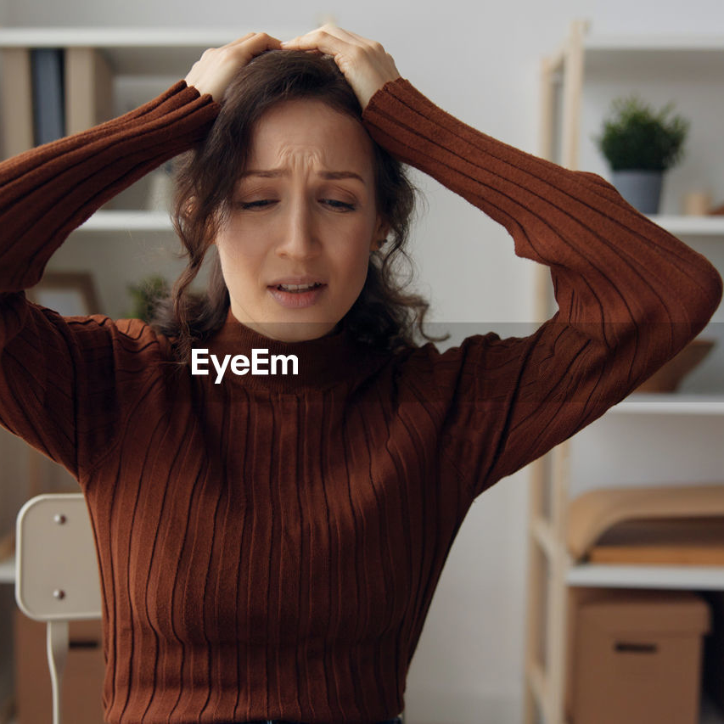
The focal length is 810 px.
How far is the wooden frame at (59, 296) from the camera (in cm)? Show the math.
Opposite edges: (28, 295), (96, 294)
Actual size ≈ 15.3 cm
Size in the image = √((96 - 28)² + (295 - 294)²) = 68 px
Distance from the camera = focal length · actual size / size in the image = 810 · 15.3 / 68 = 182.2 cm
